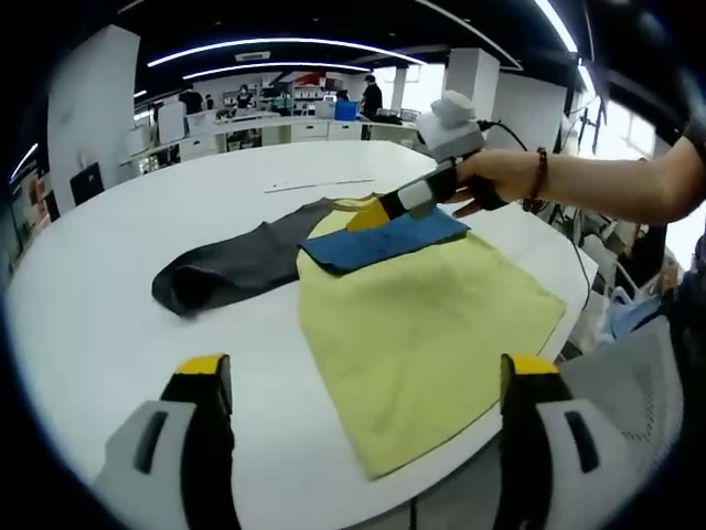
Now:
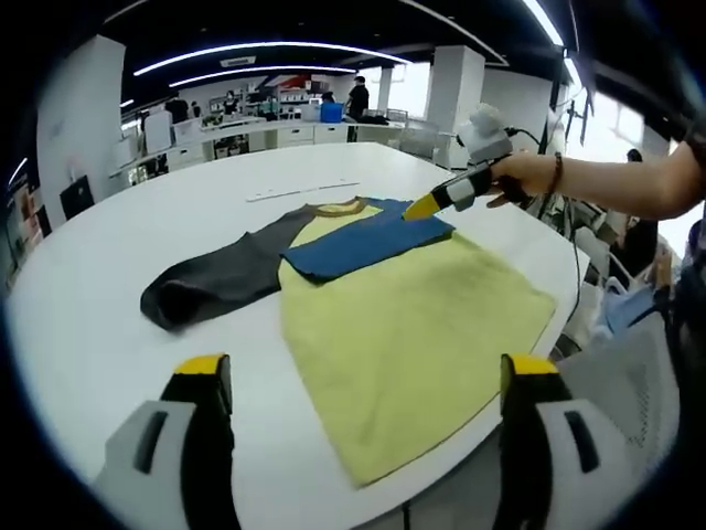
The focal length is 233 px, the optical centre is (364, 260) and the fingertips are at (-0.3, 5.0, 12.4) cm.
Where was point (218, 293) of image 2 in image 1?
[234, 279]
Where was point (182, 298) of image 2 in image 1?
[197, 283]
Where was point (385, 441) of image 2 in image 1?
[400, 432]
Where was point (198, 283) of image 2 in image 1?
[213, 268]
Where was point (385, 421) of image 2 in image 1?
[400, 412]
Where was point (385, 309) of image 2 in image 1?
[403, 303]
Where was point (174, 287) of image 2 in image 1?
[190, 271]
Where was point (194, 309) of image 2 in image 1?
[209, 294]
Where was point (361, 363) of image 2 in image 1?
[378, 355]
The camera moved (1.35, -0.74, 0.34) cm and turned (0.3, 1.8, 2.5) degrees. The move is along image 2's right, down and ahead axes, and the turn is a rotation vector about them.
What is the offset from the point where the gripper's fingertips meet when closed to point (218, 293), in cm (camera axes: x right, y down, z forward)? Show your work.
Match in image 1: (234, 279)
Lens distortion: too large to triangulate
Depth ~ 24.4 cm
Right of the camera ~ -17.8 cm
Down from the camera ~ 4.0 cm
Offset = (right, down, depth) - fingertips = (-17.8, 4.0, 24.4) - (-0.3, 5.0, 12.4) = (-17.5, -1.0, 12.0) cm
Would closing now pinch that exact spot? no
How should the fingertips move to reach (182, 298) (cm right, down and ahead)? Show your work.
Match in image 1: (197, 283)
Lens distortion: too large to triangulate
Depth ~ 20.7 cm
Right of the camera ~ -21.1 cm
Down from the camera ~ 4.4 cm
Offset = (right, down, depth) - fingertips = (-21.1, 4.4, 20.7) - (-0.3, 5.0, 12.4) = (-20.8, -0.6, 8.3) cm
Would closing now pinch that exact spot? no
